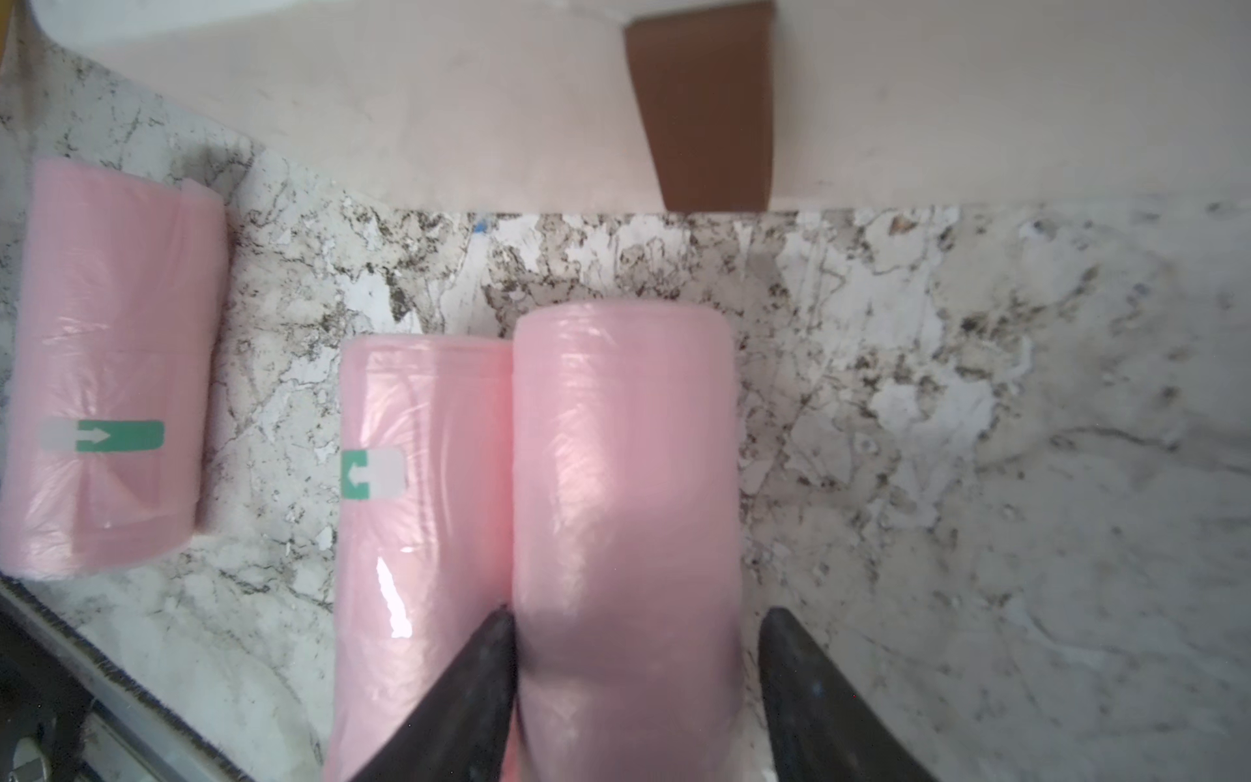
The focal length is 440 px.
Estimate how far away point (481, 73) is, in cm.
7.7
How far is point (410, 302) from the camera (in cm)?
15.1
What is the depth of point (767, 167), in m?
0.07
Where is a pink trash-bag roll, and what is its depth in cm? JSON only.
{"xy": [627, 588], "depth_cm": 7.7}
